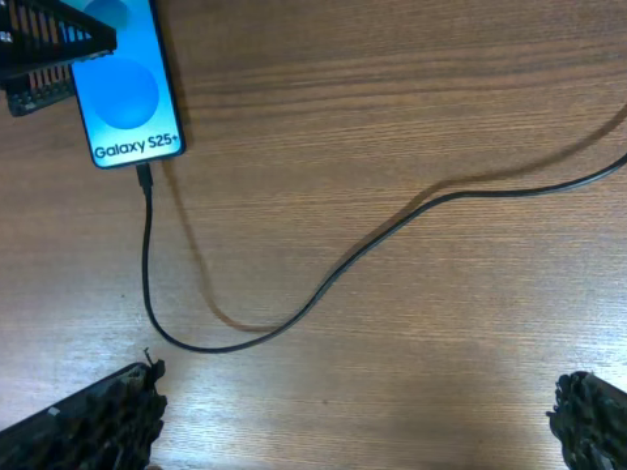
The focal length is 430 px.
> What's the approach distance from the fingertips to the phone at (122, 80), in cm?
29.7
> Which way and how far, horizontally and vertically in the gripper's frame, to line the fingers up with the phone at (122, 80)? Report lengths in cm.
left 20.2, up 4.3
